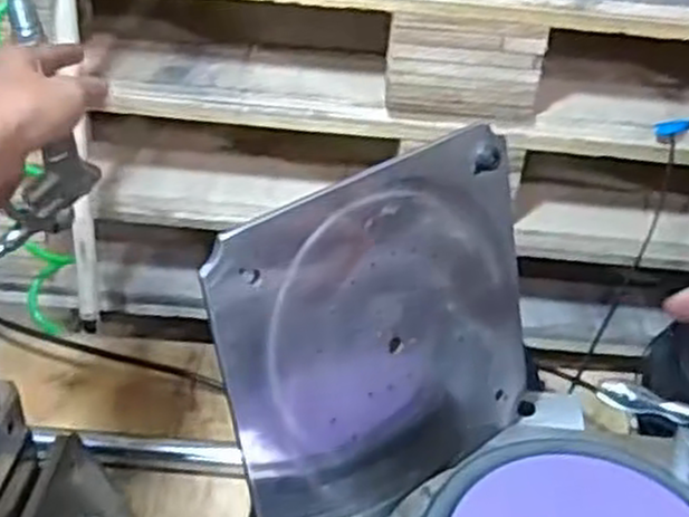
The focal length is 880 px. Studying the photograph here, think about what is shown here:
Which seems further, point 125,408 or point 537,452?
point 125,408

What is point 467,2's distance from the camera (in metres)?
0.75

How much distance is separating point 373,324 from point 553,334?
0.73 meters

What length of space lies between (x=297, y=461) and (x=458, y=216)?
13.5 centimetres

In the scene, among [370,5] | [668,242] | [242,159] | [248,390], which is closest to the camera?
[248,390]

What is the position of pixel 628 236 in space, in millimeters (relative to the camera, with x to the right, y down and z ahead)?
(287, -23, 882)

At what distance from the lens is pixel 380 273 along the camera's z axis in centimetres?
40.1

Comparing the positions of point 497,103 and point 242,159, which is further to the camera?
point 242,159

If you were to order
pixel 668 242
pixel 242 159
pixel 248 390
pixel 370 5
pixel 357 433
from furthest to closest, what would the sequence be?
pixel 242 159
pixel 668 242
pixel 370 5
pixel 357 433
pixel 248 390

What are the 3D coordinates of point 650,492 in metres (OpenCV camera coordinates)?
(0.144, 0.110, 0.419)

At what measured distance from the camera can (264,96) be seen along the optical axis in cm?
81.2

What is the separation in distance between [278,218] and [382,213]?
0.06 meters

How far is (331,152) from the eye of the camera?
102.2 centimetres

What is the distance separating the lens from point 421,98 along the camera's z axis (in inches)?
31.90

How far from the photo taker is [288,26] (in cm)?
99.4

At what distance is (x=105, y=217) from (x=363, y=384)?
1.823ft

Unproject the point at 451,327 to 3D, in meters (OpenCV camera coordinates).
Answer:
(0.053, 0.034, 0.437)

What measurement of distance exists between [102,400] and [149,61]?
0.32m

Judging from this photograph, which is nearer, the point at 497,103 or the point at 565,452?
the point at 565,452

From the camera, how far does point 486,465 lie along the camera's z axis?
16.83 inches

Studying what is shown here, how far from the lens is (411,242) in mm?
406

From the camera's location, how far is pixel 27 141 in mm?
461

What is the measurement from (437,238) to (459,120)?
427 millimetres
